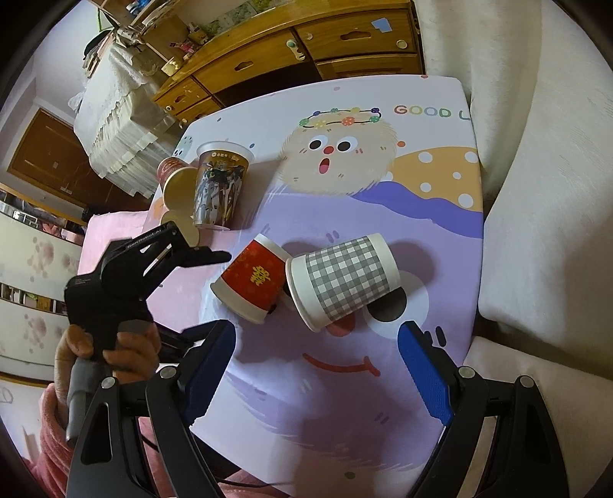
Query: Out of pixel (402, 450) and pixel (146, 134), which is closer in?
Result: Pixel (402, 450).
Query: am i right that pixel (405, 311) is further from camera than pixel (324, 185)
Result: Nope.
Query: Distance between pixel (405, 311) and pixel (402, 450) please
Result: 15.9 centimeters.
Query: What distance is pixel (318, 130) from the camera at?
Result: 32.6 centimeters.
